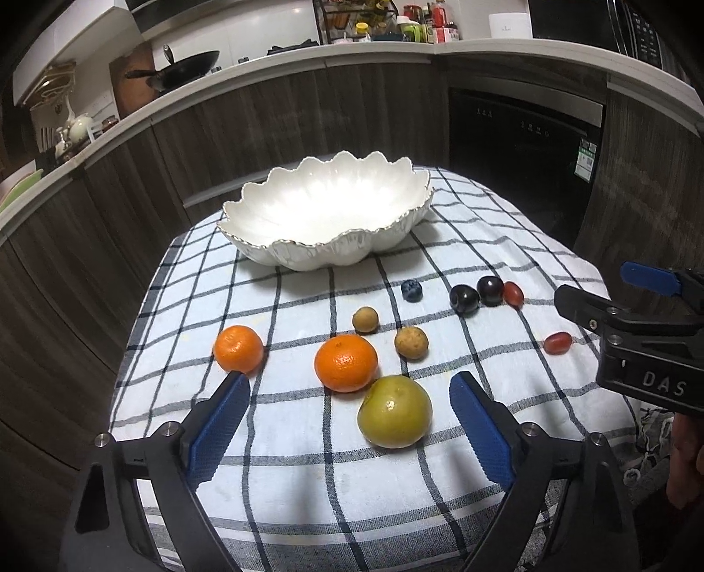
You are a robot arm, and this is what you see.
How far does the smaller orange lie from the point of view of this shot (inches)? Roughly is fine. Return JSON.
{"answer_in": 8}
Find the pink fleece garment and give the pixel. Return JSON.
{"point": null}
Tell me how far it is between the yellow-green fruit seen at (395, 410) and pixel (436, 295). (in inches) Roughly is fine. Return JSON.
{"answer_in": 6}
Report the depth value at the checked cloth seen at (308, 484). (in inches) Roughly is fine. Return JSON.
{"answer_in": 6}
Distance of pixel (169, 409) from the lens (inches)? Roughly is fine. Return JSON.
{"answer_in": 8}
